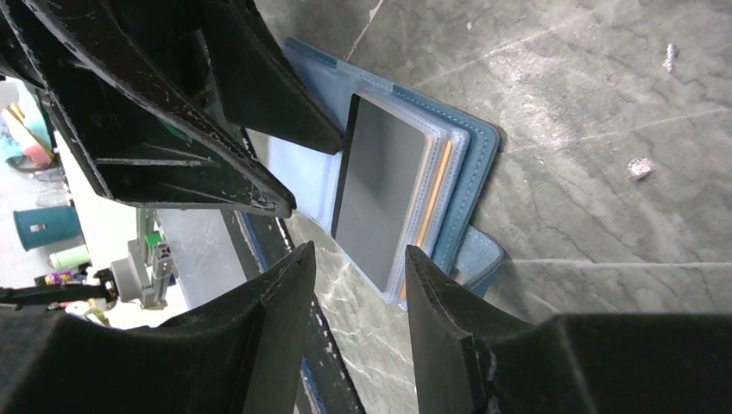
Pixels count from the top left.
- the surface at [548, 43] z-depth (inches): 4.6
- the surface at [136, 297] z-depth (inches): 36.9
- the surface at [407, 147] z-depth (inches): 6.1
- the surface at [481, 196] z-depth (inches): 5.8
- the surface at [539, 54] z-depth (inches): 4.7
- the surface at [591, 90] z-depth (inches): 4.3
